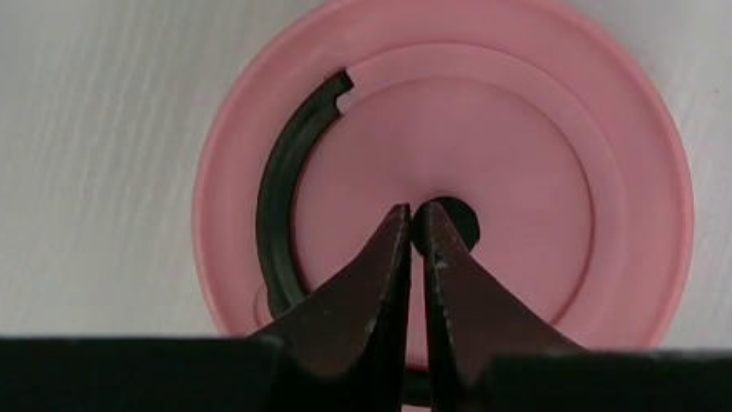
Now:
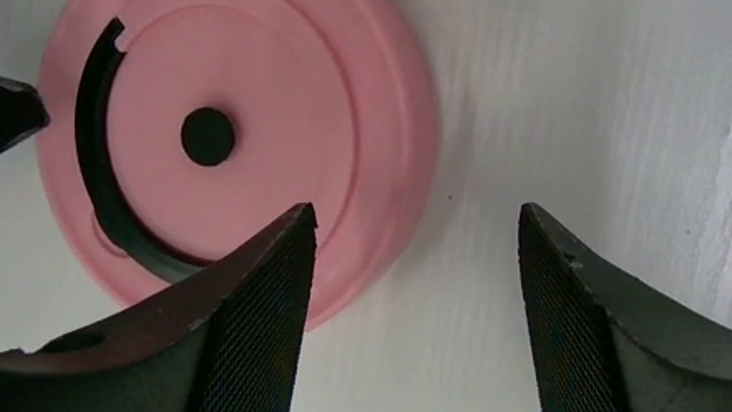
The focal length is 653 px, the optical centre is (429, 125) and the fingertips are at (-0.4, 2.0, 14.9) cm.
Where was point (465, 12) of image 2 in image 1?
[719, 126]
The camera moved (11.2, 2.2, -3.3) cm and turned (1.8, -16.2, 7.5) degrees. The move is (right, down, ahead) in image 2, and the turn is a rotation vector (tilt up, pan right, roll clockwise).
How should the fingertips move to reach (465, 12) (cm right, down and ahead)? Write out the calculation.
Match in image 1: (719, 126)
Lens distortion: small
Corrected for the turn = (719, 126) rotated by (-1.8, 16.2, -7.5) degrees = (977, 90)
Parallax in x = 977 − 465 = 512 px
Pixels from centre = 977 − 429 = 548 px
Depth = (focal length × move right − pixels from centre × move ahead) ÷ parallax = (653 × 11.2 − 548 × (-3.3)) ÷ 512 = (7313.6 − (-1808.4)) ÷ 512 = 9122 ÷ 512 = 17.8 cm
Right of the camera = (x − centre x) × depth ÷ focal length = (465 − 429) × 17.8 ÷ 653 = 1.0 cm
Down from the camera = (y − centre y) × depth ÷ focal length = (12 − 125) × 17.8 ÷ 653 = -3.1 cm
From the fingertips = (right, down, depth) − fingertips = (1.0, -3.1, 17.8) − (-0.4, 2.0, 14.9) = (1.4, -5.1, 2.9) cm
Would the fingertips close on that exact spot? no
